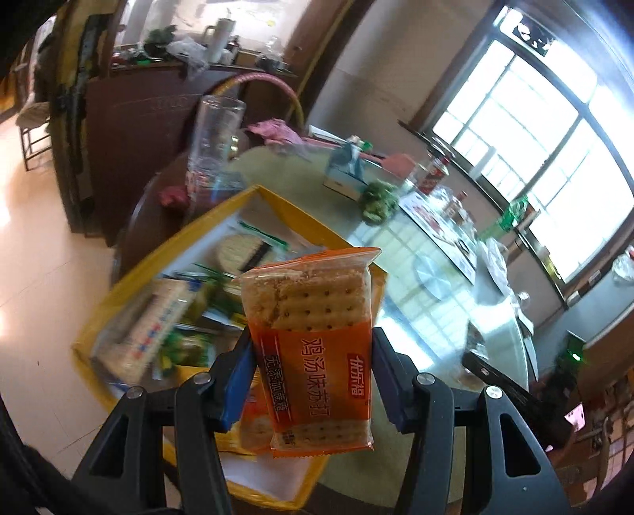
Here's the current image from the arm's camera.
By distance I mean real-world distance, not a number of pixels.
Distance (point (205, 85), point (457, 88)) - 164.0 centimeters.
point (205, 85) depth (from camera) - 86.6 centimeters.
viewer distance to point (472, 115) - 124.7 centimeters.
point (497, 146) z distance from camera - 125.5 centimeters.
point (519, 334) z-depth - 58.3 centimeters.
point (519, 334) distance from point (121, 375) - 96.0 centimeters.
